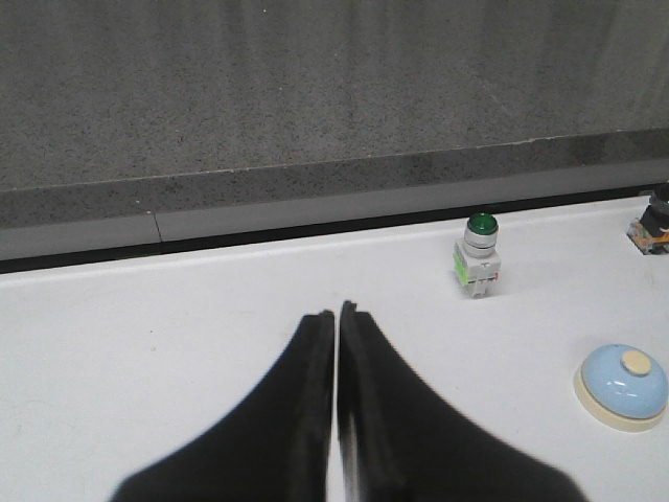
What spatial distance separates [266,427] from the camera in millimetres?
71

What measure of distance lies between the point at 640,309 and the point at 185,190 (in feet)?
1.389

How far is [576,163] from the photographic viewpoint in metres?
0.530

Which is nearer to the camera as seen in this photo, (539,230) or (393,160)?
(393,160)

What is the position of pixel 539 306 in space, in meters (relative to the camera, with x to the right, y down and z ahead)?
(0.185, 0.071, 0.466)

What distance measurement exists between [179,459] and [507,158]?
0.493 metres

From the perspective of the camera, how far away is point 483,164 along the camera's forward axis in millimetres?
509

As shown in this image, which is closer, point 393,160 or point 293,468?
point 293,468

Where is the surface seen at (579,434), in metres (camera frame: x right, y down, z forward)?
(0.176, 0.149, 0.373)

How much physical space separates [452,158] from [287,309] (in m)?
0.213

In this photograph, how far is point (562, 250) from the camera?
1.713ft

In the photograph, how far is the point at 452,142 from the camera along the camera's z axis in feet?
1.640

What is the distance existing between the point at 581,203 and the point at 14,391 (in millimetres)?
589

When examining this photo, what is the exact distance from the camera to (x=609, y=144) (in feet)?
1.708

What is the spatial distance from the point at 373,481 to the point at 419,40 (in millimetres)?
720

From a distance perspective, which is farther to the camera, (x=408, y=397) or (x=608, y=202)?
(x=608, y=202)

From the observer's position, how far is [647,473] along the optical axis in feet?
1.153

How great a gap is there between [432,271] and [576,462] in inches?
7.93

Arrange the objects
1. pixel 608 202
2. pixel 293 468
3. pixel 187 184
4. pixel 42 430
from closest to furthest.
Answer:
pixel 293 468 → pixel 42 430 → pixel 187 184 → pixel 608 202

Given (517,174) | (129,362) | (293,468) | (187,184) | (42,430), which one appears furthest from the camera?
(517,174)

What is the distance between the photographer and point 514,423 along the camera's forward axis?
38.0 centimetres

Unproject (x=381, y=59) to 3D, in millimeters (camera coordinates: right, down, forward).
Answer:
(59, -217, 662)

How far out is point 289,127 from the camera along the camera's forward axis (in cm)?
52.6
